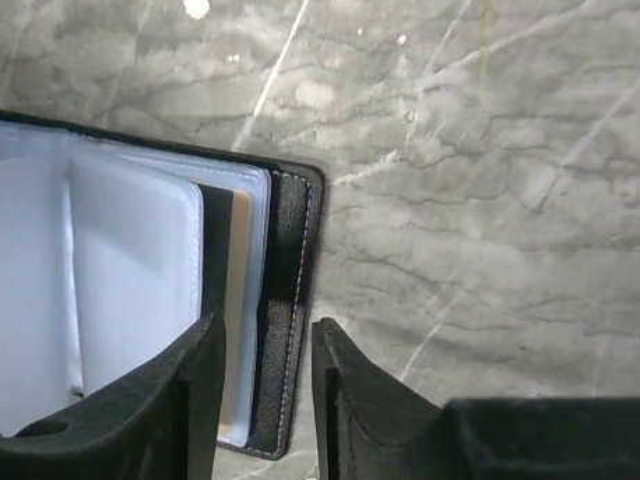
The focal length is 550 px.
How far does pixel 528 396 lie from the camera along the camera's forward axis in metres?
0.158

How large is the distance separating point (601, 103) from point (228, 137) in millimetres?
94

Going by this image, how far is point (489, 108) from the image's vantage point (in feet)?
0.447

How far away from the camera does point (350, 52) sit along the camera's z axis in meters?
0.140

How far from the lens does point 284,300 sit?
0.534ft

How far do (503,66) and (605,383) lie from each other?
0.088 m

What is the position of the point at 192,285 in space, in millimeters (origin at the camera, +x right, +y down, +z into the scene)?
(-34, 12, 146)

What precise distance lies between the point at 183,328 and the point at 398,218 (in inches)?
2.64

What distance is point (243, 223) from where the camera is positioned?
153 millimetres

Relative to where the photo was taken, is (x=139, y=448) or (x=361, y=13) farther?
(x=361, y=13)

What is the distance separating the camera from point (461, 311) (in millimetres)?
155

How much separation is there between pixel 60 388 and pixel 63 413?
0.114 m

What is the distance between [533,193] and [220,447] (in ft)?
0.441

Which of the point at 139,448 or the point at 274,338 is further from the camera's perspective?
the point at 274,338

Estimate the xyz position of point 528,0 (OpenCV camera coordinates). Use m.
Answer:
(0.047, -0.054, 0.127)

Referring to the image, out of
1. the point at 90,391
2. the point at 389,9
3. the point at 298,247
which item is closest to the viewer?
the point at 389,9

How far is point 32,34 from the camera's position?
0.161m

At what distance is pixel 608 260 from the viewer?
0.461 ft

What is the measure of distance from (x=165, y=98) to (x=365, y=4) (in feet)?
0.201

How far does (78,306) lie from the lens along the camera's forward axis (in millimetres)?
174

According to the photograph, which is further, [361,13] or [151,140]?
[151,140]

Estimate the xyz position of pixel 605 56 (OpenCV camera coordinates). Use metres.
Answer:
(0.064, -0.041, 0.127)

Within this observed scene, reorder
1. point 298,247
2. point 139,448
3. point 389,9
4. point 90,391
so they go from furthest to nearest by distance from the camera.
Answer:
1. point 90,391
2. point 298,247
3. point 389,9
4. point 139,448
